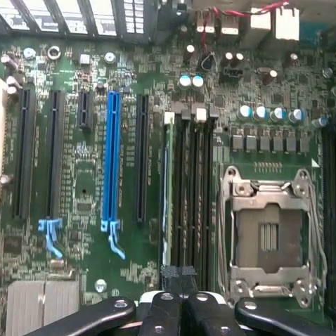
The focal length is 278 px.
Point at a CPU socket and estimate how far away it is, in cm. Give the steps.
Position in the image: (269, 235)
Opposite edges: (269, 297), (274, 181)
Size in pixels = √((274 - 269)² + (297 - 181)²) = 116 px
True size ≈ 8.4 cm
Depth = focal length × true size / size in pixels = 278 × 8.4 / 116 = 20.1 cm
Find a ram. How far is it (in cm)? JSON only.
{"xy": [167, 189], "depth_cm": 19.5}
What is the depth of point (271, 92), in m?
0.215
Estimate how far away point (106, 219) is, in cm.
18.8
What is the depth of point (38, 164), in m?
0.196
